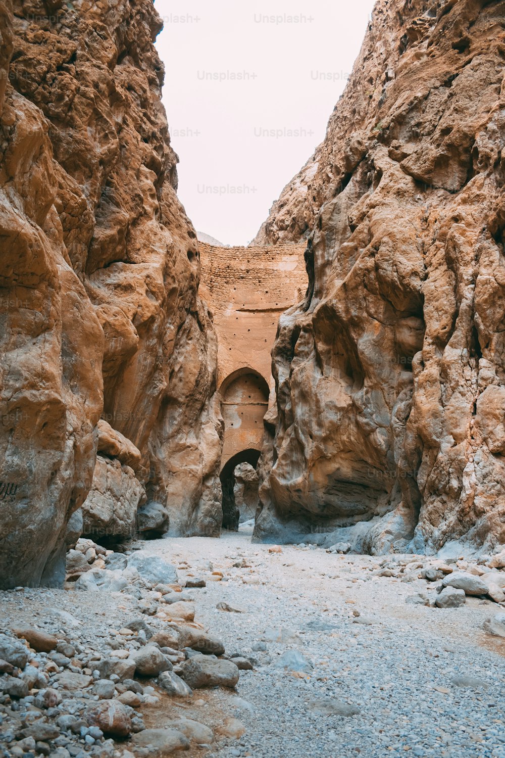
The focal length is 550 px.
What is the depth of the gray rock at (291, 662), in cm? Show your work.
Edges: (277, 660), (312, 667)
Physical span ≈ 21.4 cm
Span in the image = sqrt((312 - 277)^2 + (667 - 660)^2) = 36 px
Distance from the camera = focal length * physical span / span in the image = 550 * 21.4 / 36 = 326.9 cm
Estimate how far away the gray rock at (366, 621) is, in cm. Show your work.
Edges: (352, 619), (378, 623)
Physical span ≈ 20.0 cm
Span in the image = sqrt((378 - 352)^2 + (623 - 619)^2) = 26 px
Distance from the camera = focal length * physical span / span in the image = 550 * 20.0 / 26 = 423.1 cm
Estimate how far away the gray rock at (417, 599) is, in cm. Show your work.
Edges: (405, 599), (429, 602)
Physical span ≈ 21.8 cm
Span in the image = sqrt((429 - 405)^2 + (602 - 599)^2) = 24 px
Distance from the camera = focal length * physical span / span in the image = 550 * 21.8 / 24 = 499.6 cm
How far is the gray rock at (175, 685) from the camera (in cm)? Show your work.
Edges: (160, 672), (186, 696)
Physical span ≈ 17.2 cm
Span in the image = sqrt((186 - 160)^2 + (696 - 672)^2) = 35 px
Distance from the camera = focal length * physical span / span in the image = 550 * 17.2 / 35 = 270.3 cm
